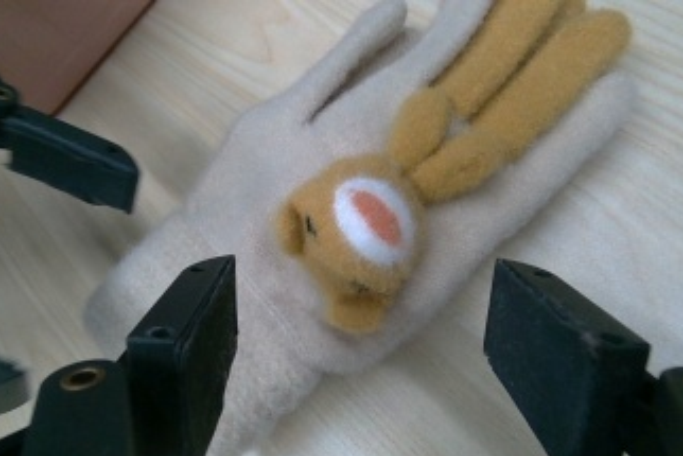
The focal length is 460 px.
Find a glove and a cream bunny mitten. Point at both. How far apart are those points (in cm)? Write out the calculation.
Glove: at (323, 124), depth ≈ 15.4 cm
Cream bunny mitten: at (442, 143), depth ≈ 13.9 cm
Gap across the image ≈ 3.7 cm
Depth gap = 15.4 - 13.9 = 1.5 cm
Total distance = sqrt(gap across the image^2 + depth gap^2) = sqrt(3.7^2 + 1.5^2) = 4.0 cm
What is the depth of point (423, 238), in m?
0.133
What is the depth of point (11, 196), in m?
0.238
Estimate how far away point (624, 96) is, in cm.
15.0
